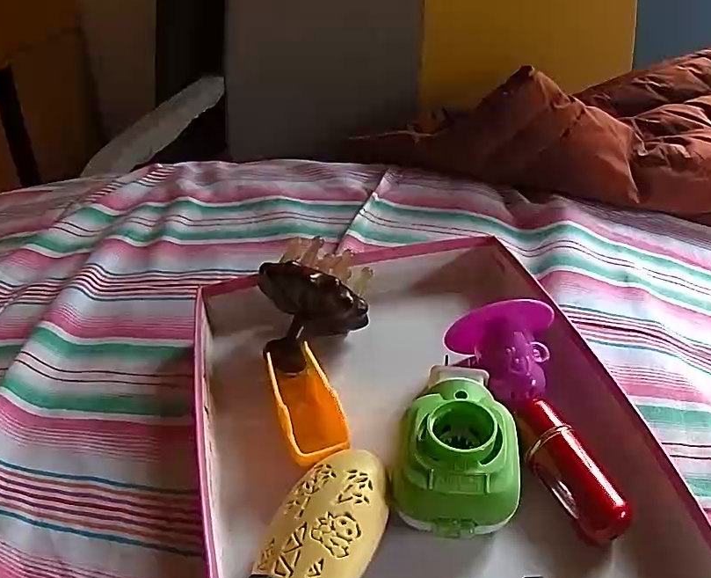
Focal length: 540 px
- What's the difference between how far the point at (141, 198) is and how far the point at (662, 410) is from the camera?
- Approx. 248 millimetres.
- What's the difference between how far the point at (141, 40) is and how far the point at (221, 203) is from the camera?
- Approx. 734 millimetres.
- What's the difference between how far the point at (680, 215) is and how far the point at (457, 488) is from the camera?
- Approx. 259 millimetres.
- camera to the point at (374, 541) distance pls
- Approx. 180 millimetres.
